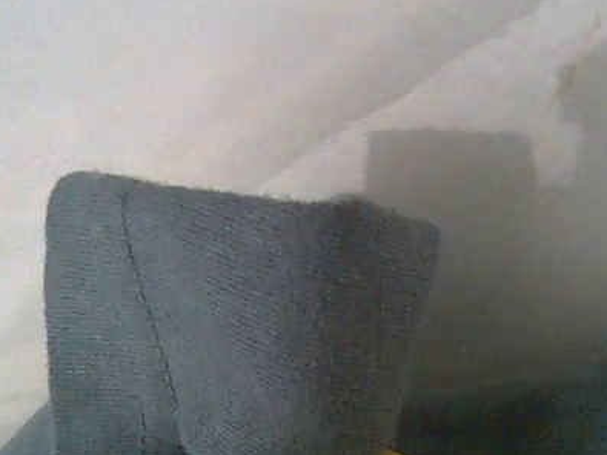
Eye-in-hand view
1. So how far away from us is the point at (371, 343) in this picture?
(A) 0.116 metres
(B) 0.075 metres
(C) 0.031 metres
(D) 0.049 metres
B
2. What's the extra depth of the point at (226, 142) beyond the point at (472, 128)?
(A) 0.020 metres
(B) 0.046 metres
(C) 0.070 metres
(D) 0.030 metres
D
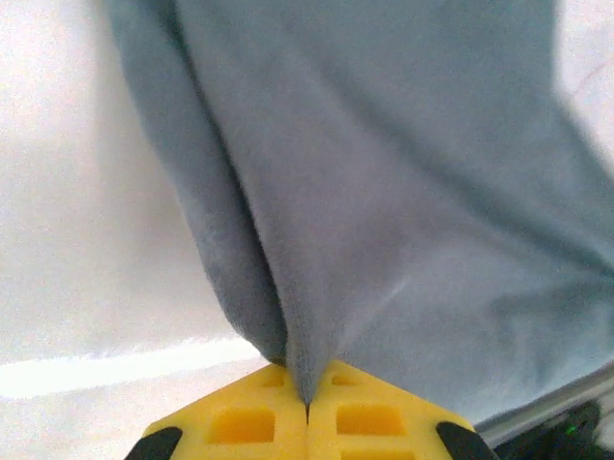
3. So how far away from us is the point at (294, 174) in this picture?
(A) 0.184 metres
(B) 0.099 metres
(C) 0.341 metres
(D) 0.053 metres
A
